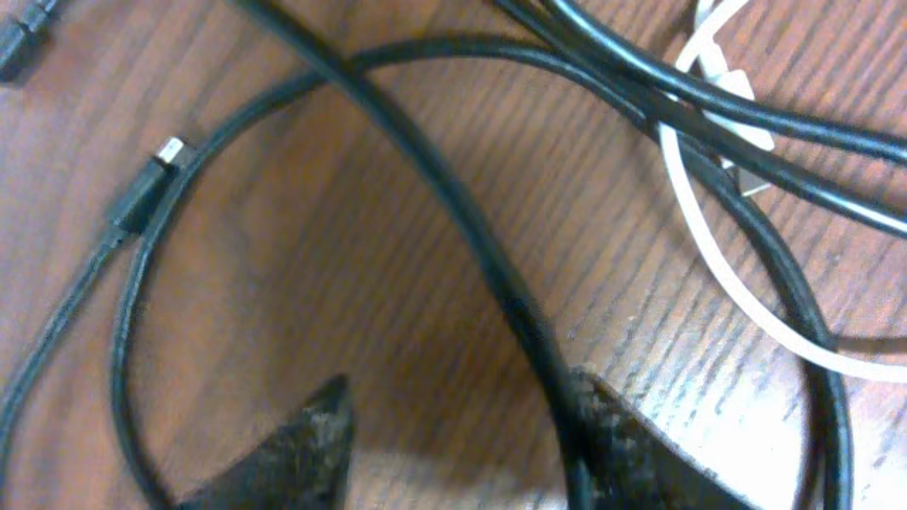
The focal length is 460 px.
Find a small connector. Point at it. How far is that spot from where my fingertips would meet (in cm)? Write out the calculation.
Where the fingertips would meet: at (448, 421), depth ≈ 9.5 cm
Small connector: at (131, 213), depth ≈ 11.9 cm
Ahead = object depth - fingertip depth = 11.9 - 9.5 = 2.4 cm
Right of the fingertips ≈ -8.3 cm
Down from the fingertips ≈ -4.5 cm
Distance = sqrt(ahead^2 + right^2 + down^2) = sqrt(2.4^2 + (-8.3)^2 + (-4.5)^2) = 9.7 cm
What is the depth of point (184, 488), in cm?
12.0
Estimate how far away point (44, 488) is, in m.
0.127
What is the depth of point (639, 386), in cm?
10.1
